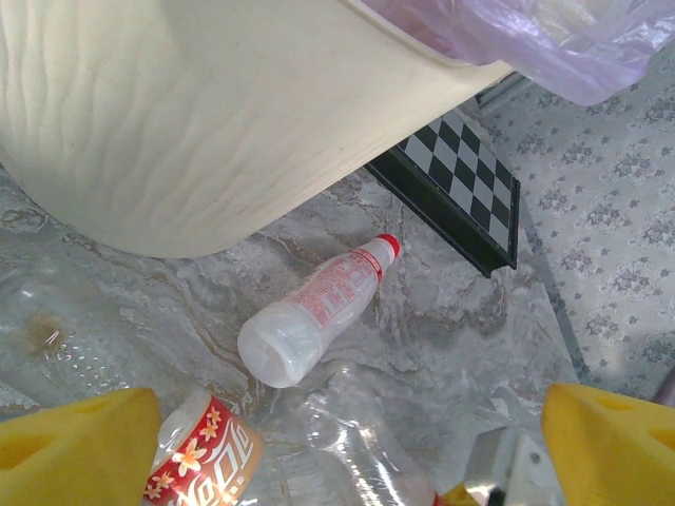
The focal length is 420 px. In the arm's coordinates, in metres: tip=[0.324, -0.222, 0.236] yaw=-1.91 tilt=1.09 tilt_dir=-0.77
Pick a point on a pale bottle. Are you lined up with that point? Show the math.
Pale bottle: at (316, 311)
Spot straight below the gripper: (118, 448)
Error right in the image ≈ 0.096 m
Error up in the image ≈ 0.090 m
Image right, in the arm's axes = (cos(yaw), sin(yaw)) = (cos(-1.91), sin(-1.91)) = (-0.333, -0.943)
Image up, in the arm's axes = (-sin(yaw), cos(yaw)) = (0.943, -0.333)
Move = error right × image right + error up × image up = 0.096 × (-0.333, -0.943) + 0.090 × (0.943, -0.333) = (0.053, -0.120) m
New position = tip + move = (0.324, -0.222) + (0.053, -0.120) = (0.377, -0.342) m
Length of the move = √(0.053² + (-0.120)²) = 0.131 m
Lined up (within 0.02 m)? 0.131 ≥ 0.02, so no
